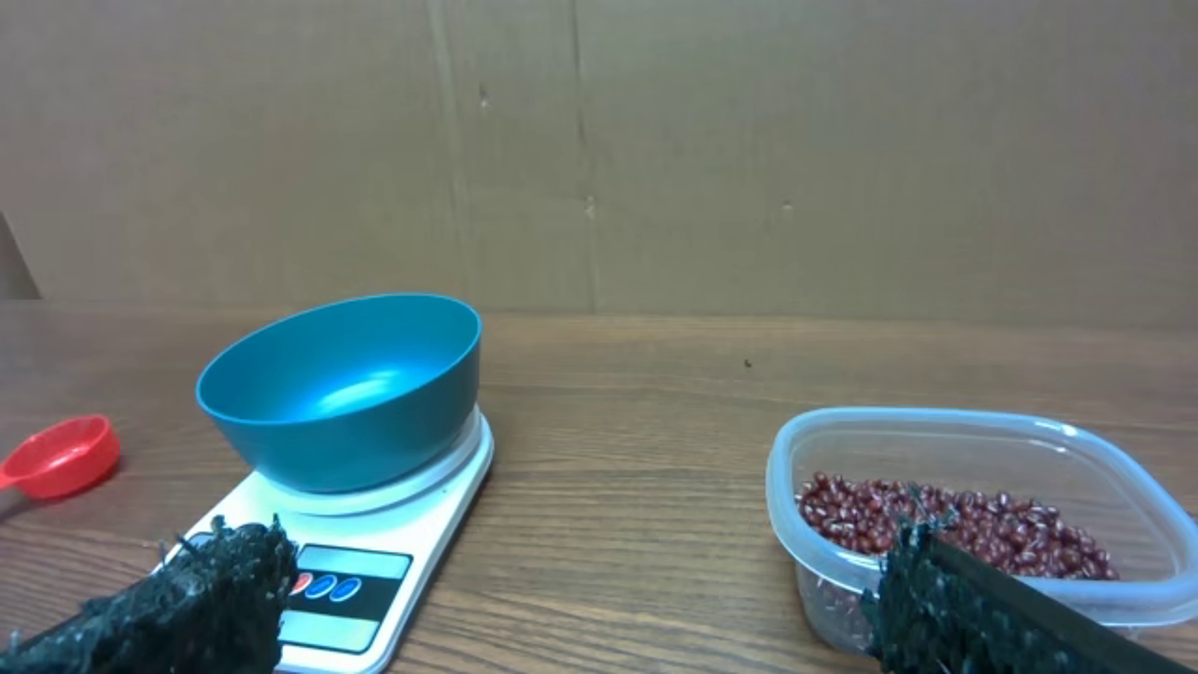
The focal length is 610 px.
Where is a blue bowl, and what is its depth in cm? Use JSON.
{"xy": [339, 394], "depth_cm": 43.5}
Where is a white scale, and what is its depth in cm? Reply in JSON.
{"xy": [371, 534], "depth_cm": 33.6}
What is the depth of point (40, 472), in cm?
41.8
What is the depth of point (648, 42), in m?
0.540
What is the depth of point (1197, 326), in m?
0.525
